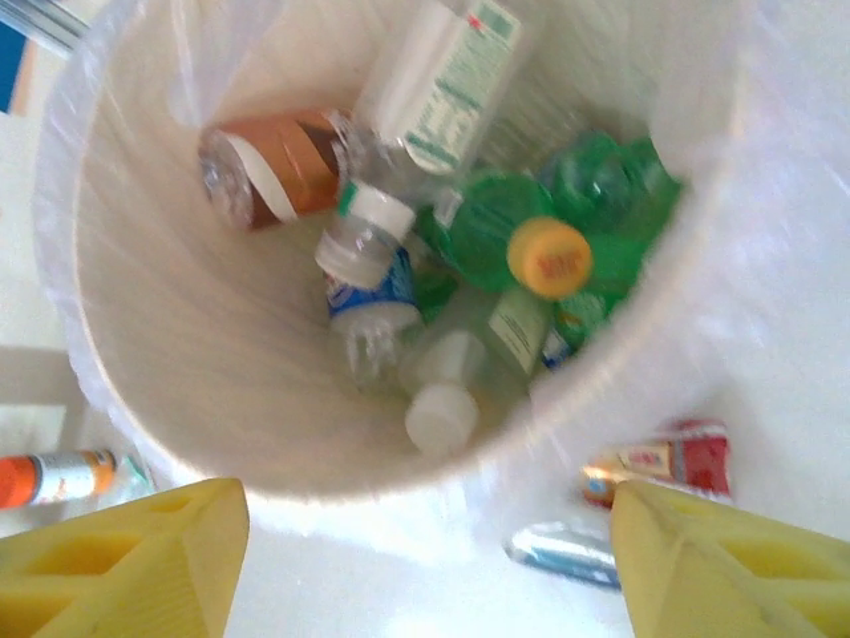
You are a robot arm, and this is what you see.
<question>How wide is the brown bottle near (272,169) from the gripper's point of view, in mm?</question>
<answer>~77 millimeters</answer>
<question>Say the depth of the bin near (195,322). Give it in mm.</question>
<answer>~262 millimeters</answer>
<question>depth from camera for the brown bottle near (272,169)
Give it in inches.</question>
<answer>~10.3 inches</answer>
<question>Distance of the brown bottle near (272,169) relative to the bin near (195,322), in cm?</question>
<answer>~8.6 centimeters</answer>
